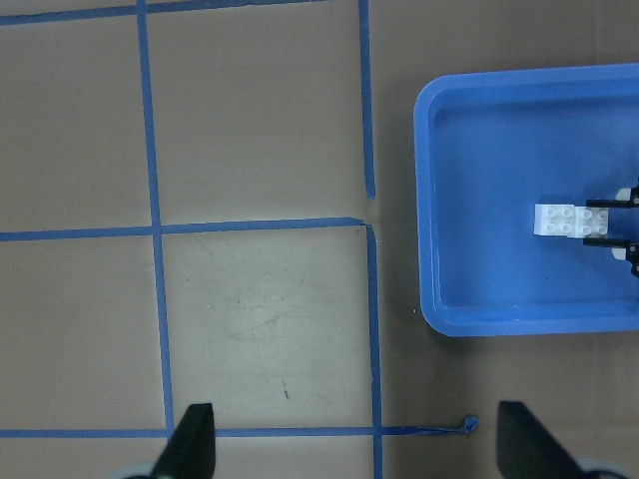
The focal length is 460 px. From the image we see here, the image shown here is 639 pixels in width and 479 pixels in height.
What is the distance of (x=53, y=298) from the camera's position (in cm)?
53.7

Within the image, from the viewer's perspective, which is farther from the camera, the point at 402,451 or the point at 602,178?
the point at 402,451

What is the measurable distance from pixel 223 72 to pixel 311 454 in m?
0.443

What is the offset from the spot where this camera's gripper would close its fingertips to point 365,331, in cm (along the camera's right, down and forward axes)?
(3.5, 4.6, 35.7)

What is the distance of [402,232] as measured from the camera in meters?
0.506

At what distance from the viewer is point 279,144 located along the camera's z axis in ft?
1.660

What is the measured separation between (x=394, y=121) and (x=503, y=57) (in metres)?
0.130

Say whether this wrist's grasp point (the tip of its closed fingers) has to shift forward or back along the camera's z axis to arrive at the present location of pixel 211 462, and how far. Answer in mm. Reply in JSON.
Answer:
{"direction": "back", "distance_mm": 19}

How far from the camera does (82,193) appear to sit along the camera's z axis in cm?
52.4

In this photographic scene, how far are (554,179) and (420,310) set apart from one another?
0.200 m

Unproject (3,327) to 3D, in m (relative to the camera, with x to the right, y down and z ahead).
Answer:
(-0.379, 0.106, 0.544)

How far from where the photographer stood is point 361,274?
513 mm

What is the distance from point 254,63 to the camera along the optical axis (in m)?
0.500

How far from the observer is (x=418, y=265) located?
1.664ft

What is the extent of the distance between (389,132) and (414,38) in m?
0.101

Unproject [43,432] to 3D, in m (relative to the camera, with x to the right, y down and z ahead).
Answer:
(-0.338, 0.234, 0.553)

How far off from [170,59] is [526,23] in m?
0.381

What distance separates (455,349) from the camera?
0.513 m

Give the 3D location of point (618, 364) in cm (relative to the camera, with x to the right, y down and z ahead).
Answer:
(32.3, 13.8, 50.4)

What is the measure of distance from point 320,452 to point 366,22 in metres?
0.481

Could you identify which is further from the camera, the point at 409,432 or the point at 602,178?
the point at 409,432

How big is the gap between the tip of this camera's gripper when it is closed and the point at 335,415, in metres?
0.395

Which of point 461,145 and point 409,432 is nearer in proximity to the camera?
point 461,145

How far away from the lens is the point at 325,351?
1.715 ft

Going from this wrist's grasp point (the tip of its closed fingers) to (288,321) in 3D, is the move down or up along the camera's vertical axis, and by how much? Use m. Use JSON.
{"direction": "down", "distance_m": 0.036}
